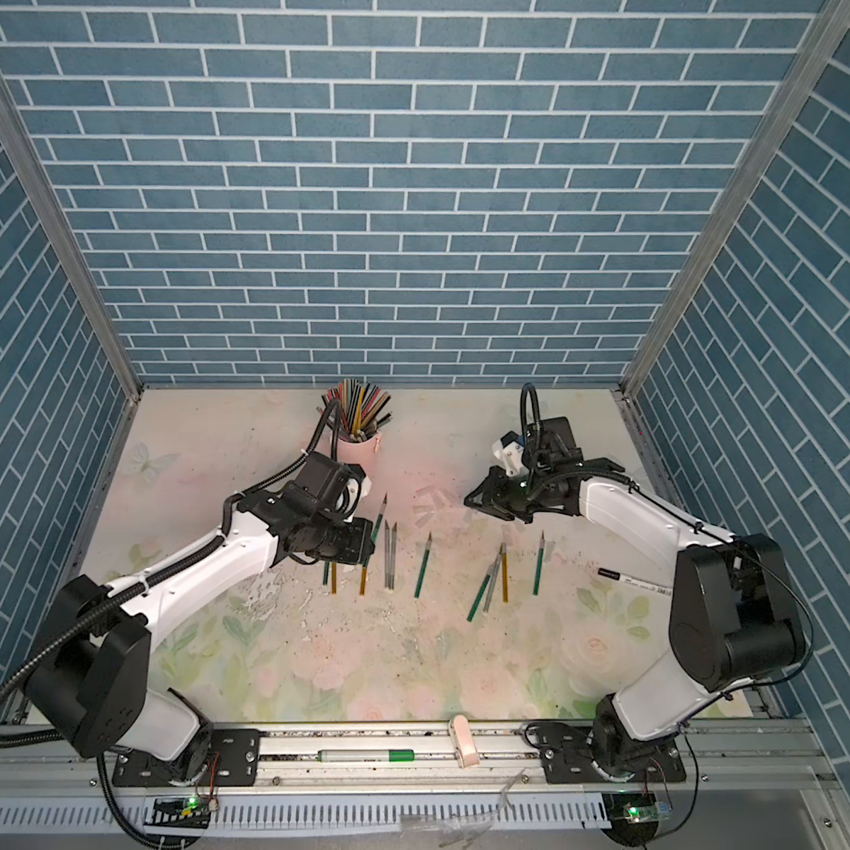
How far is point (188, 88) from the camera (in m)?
0.792
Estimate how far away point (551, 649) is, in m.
0.857
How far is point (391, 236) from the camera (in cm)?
98.2
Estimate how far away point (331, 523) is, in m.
0.722
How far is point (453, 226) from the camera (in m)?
0.962
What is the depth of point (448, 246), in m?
0.995
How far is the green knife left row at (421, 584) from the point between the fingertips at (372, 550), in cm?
14.9
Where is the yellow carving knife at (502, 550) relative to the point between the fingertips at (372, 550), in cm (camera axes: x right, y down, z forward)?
24.3, 3.0, 13.0
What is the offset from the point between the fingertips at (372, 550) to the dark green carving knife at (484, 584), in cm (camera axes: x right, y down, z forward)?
19.9, 8.0, 8.9
